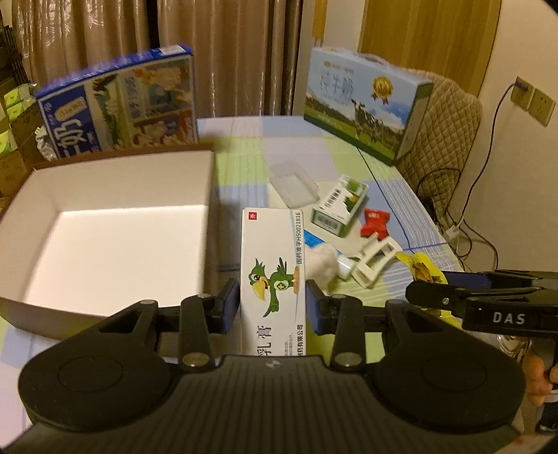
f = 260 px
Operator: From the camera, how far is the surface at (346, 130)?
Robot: 22.6in
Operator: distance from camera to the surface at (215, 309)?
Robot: 4.0in
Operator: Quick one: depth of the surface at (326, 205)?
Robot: 15.4in
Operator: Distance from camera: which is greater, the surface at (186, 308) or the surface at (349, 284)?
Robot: The surface at (349, 284)
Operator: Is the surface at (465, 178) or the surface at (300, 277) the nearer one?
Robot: The surface at (300, 277)
